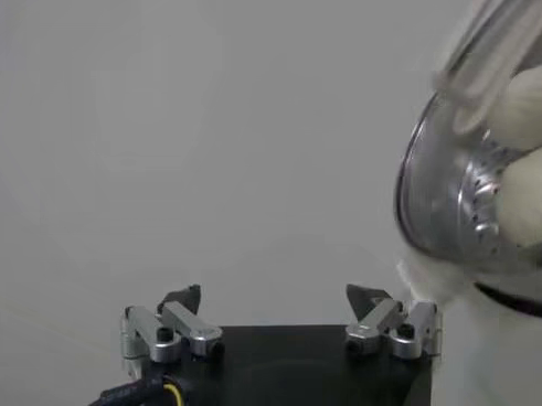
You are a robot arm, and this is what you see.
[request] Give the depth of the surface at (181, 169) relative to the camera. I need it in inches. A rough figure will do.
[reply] 23 inches
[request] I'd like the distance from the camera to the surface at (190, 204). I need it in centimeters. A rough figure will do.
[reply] 61 centimeters
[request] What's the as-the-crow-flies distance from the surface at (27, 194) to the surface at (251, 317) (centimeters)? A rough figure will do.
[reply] 45 centimeters
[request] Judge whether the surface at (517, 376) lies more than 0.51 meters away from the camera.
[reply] no
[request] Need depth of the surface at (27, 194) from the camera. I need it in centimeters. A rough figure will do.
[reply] 60 centimeters
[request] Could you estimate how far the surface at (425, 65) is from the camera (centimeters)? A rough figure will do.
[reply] 55 centimeters
